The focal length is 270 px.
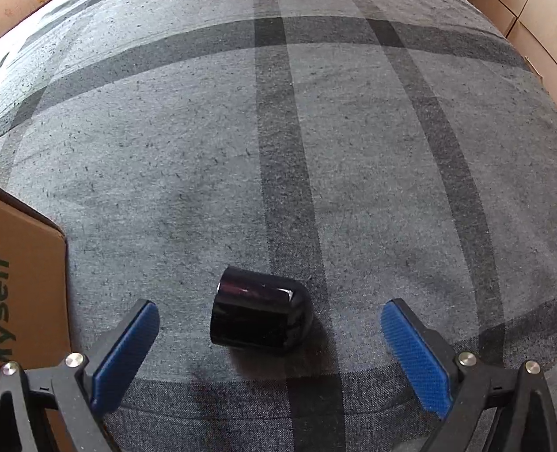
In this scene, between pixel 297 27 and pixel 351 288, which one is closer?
pixel 351 288

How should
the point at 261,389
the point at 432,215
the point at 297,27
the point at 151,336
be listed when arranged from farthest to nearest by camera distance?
the point at 297,27
the point at 432,215
the point at 261,389
the point at 151,336

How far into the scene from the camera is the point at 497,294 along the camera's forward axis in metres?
0.13

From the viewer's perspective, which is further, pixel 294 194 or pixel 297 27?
pixel 297 27

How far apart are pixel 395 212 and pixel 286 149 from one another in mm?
76

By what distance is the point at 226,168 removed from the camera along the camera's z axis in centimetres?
16.1

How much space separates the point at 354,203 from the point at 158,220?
0.12 meters

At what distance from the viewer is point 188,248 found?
146mm

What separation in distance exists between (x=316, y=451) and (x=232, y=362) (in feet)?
0.23

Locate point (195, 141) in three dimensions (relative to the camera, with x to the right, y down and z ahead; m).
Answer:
(-0.054, -0.055, 0.168)

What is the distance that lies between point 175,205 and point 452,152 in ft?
0.61

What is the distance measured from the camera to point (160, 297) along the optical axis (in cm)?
13.7

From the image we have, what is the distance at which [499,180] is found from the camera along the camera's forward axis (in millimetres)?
150

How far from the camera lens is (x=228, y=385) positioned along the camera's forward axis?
12.2cm

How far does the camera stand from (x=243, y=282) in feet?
0.37

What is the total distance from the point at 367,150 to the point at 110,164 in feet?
0.58

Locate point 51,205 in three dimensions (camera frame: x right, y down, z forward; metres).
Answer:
(-0.178, -0.016, 0.158)

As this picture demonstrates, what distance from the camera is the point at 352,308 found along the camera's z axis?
0.432 ft

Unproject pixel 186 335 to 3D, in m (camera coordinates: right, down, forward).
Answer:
(-0.049, 0.059, 0.131)

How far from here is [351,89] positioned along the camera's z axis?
178 millimetres

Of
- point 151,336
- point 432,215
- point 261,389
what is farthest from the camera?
point 432,215

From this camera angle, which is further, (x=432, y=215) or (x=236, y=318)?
(x=432, y=215)

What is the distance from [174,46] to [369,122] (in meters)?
0.20
